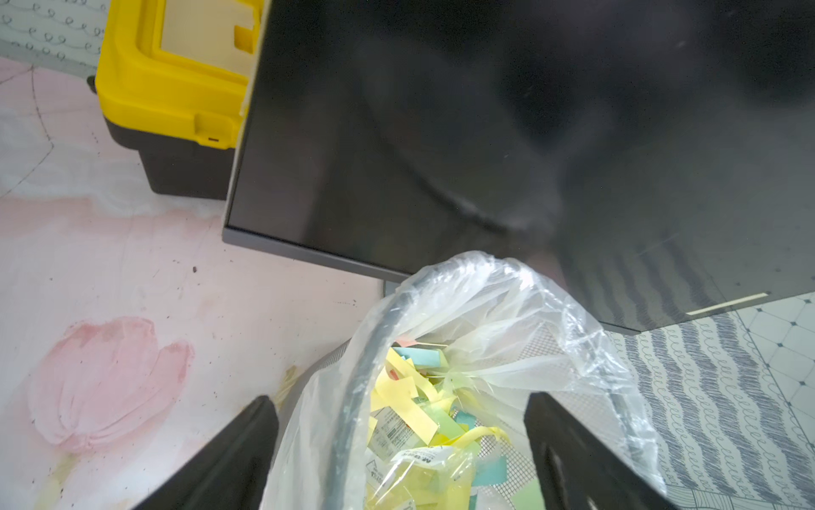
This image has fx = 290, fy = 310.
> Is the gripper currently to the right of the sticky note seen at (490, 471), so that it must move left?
No
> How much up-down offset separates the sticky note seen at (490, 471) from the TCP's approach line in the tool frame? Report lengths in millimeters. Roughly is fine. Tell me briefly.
Target offset 219 millimeters down.
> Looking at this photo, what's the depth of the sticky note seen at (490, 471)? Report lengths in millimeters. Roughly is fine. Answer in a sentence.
It's 278 millimeters away.
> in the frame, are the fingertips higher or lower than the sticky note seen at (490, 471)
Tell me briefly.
The fingertips are higher in the frame.
